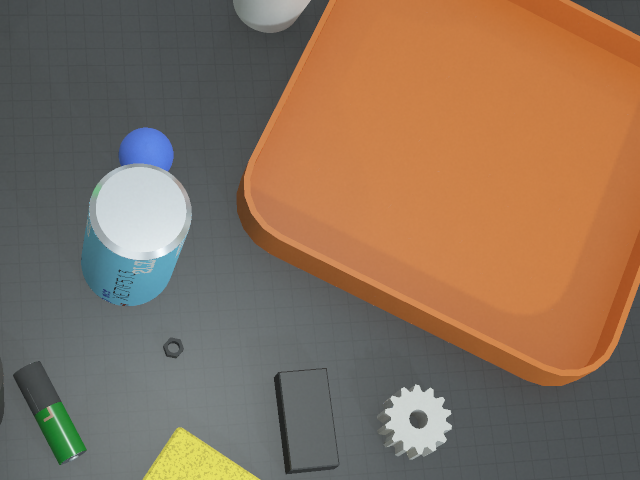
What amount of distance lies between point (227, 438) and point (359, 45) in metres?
0.330

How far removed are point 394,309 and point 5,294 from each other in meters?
0.281

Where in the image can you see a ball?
(146, 149)

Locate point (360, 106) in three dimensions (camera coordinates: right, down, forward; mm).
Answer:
(32, -104, 1071)

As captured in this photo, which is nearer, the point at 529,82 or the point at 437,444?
the point at 437,444

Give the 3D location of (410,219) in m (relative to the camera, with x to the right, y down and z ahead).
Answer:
(0.069, -0.016, 1.050)

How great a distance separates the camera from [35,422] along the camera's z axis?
3.110 ft

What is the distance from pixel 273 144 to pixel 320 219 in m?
0.068

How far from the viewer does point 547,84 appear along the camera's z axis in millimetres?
1112

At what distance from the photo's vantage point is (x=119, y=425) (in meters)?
0.959

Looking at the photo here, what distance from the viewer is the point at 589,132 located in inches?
43.55

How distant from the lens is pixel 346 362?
1008 mm

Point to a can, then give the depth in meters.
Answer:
[134, 233], 0.877 meters

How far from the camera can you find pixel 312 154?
105.0 centimetres

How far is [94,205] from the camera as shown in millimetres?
878

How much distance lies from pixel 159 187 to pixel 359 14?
0.286 m

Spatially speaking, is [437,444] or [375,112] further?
[375,112]

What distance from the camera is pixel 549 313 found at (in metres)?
1.050

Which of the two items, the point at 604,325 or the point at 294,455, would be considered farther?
the point at 604,325
